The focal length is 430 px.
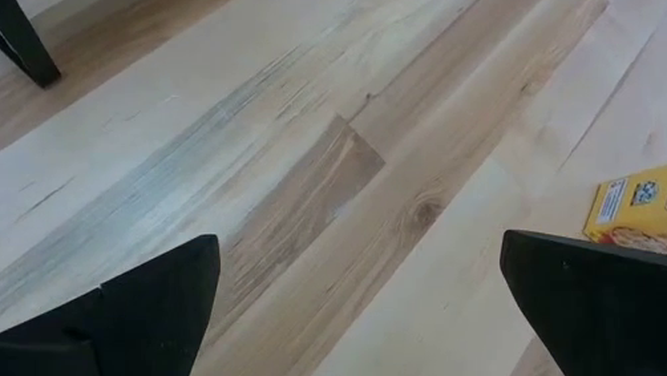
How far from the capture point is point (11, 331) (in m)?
0.060

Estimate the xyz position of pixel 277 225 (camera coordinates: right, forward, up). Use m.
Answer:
(-0.030, 0.228, -0.020)

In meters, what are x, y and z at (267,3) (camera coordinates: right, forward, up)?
(-0.039, 0.250, 0.109)

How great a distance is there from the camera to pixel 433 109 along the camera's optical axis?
271 millimetres

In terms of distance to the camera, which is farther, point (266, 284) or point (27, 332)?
point (266, 284)

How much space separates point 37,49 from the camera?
17.5 centimetres

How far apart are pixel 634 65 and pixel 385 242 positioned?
263 mm

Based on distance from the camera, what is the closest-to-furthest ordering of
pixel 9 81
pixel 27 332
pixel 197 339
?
pixel 27 332 → pixel 197 339 → pixel 9 81

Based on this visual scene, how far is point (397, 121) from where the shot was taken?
26.1 cm

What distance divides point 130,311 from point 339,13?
0.779ft

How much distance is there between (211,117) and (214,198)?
0.143ft

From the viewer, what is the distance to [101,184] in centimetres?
20.6

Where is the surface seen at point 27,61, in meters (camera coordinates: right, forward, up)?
(-0.131, 0.178, 0.054)

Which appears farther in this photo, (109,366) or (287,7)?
(287,7)

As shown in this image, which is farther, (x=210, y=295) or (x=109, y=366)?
(x=210, y=295)

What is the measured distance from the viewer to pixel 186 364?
0.087 metres

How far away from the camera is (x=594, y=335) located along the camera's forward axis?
0.078 meters

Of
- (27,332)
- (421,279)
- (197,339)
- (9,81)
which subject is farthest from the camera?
(421,279)

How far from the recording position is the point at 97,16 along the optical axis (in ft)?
0.675

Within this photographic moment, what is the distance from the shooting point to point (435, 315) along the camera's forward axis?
24.2 cm

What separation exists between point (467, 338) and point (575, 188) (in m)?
0.129

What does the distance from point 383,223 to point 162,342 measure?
0.177 meters

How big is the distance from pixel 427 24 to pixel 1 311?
0.281 meters
